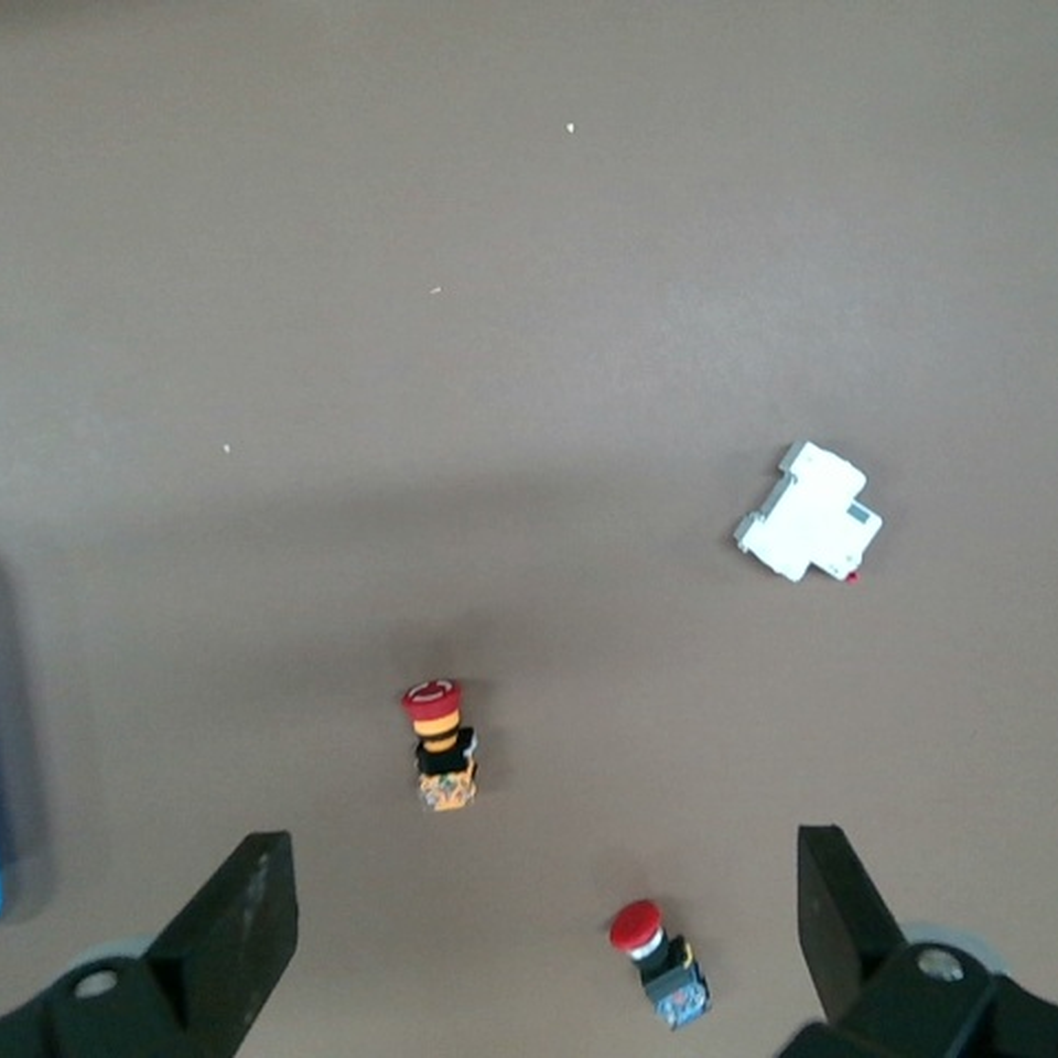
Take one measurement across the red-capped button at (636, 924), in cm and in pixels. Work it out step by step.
True size ≈ 3.8 cm
Endpoints: (609, 938), (661, 913)
Apparent size = √((661 - 609)² + (938 - 913)²) = 58 px
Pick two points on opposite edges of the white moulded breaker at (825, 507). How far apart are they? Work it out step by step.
True size ≈ 7.8 cm
Endpoints: (782, 575), (852, 465)
Apparent size = √((852 - 782)² + (575 - 465)²) = 130 px
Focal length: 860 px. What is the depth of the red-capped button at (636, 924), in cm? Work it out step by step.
Distance = focal length · true size / apparent size = 860 · 3.8 / 58 = 56.3 cm
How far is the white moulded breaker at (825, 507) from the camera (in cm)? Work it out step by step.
Distance = focal length · true size / apparent size = 860 · 7.8 / 130 = 51.6 cm
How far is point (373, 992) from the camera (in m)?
0.593
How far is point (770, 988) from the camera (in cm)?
59.3
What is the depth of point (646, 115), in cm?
51.7
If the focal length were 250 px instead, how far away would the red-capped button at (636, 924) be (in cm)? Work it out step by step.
Distance = focal length · true size / apparent size = 250 · 3.8 / 58 = 16.4 cm
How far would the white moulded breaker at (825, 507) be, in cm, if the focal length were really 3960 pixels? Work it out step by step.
Distance = focal length · true size / apparent size = 3960 · 7.8 / 130 = 237.6 cm
